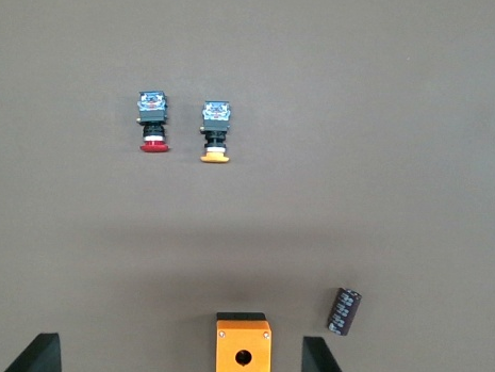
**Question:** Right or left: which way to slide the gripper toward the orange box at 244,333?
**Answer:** Right.

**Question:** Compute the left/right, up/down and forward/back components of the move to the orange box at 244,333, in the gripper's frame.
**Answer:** Right by 2.2 in / down by 6.4 in / forward by 14.3 in.

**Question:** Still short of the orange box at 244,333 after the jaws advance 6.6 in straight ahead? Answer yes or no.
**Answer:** Yes.

